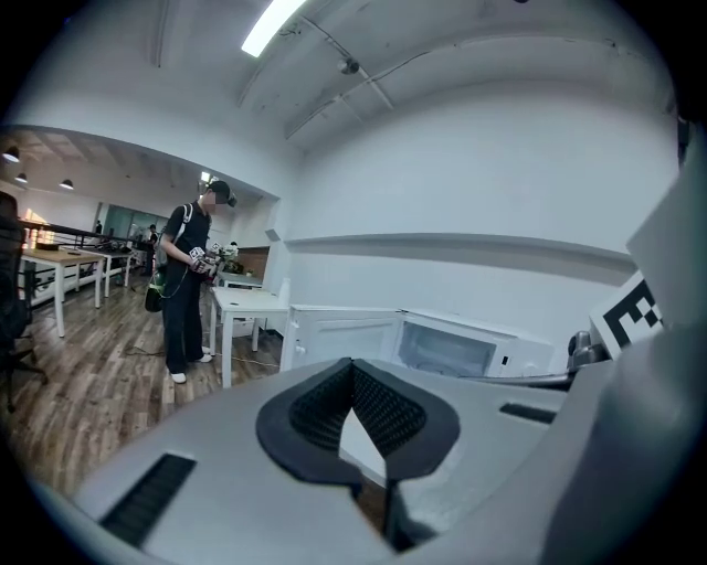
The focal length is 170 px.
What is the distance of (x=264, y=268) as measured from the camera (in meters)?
2.865

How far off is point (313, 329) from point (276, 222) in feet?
8.285

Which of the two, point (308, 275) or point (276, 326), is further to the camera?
point (276, 326)

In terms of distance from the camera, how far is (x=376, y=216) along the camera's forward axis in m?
1.397

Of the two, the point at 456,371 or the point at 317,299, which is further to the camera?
the point at 317,299

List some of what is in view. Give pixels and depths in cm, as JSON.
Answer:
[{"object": "microwave", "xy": [447, 348], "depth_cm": 64.2}]

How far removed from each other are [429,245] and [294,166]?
2587 millimetres

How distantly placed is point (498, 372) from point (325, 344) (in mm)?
449

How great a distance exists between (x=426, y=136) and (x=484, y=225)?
990 millimetres

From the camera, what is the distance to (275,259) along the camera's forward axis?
7.985 ft

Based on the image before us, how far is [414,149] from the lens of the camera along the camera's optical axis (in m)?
1.205

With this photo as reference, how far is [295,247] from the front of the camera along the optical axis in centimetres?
243.2

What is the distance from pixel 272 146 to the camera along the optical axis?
2.056 metres

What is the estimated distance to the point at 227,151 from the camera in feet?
5.282

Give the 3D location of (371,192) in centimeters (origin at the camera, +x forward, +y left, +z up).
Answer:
(146.1, -17.6, 82.4)

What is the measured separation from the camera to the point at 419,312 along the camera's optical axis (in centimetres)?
49.9

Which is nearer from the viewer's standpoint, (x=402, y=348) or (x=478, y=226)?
(x=402, y=348)

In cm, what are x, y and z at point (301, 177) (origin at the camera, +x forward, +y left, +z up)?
(243.8, 85.4, 170.0)
